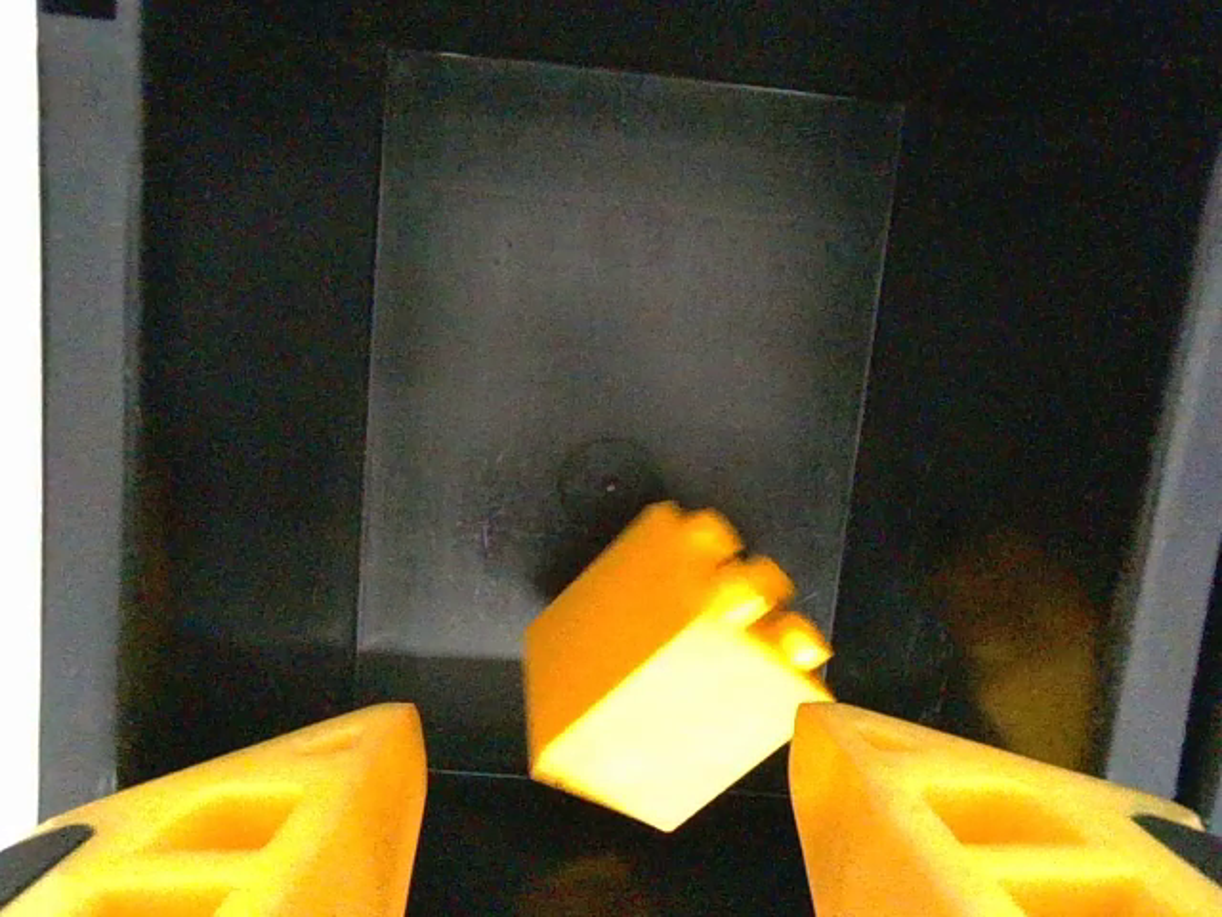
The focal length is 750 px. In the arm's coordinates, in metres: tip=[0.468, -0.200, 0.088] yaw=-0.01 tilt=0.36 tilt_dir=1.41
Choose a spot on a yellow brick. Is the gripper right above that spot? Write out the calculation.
Yellow brick: pixel (657, 671)
Going straight down, the gripper lands at: (596, 672)
Error right in the picture ≈ 0.009 m
Error up in the picture ≈ 0.001 m
Picture right, in the arm's axes = (cos(yaw), sin(yaw)) = (cos(-0.01), sin(-0.01)) = (1.000, -0.010)
Picture up, in the arm's axes = (-sin(yaw), cos(yaw)) = (0.010, 1.000)
Move = error right × picture right + error up × picture up = 0.009 × (1.000, -0.010) + 0.001 × (0.010, 1.000) = (0.009, 0.001) m
Goal = tip + move = (0.468, -0.200) + (0.009, 0.001) = (0.477, -0.199) m
Length of the move = √(0.009² + 0.001²) = 0.009 m
Lined up (within 0.02 m)? 0.009 < 0.02, so yes
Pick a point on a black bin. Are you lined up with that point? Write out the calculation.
Black bin: pixel (575, 287)
Going straight down, the gripper lands at: (596, 672)
Error right in the picture ≈ -0.002 m
Error up in the picture ≈ 0.063 m
Picture right, in the arm's axes = (cos(yaw), sin(yaw)) = (cos(-0.01), sin(-0.01)) = (1.000, -0.010)
Picture up, in the arm's axes = (-sin(yaw), cos(yaw)) = (0.010, 1.000)
Move = error right × picture right + error up × picture up = -0.002 × (1.000, -0.010) + 0.063 × (0.010, 1.000) = (-0.001, 0.063) m
Goal = tip + move = (0.468, -0.200) + (-0.001, 0.063) = (0.467, -0.137) m
Length of the move = √((-0.001)² + 0.063²) = 0.063 m
Lined up (within 0.02 m)? 0.063 ≥ 0.02, so no
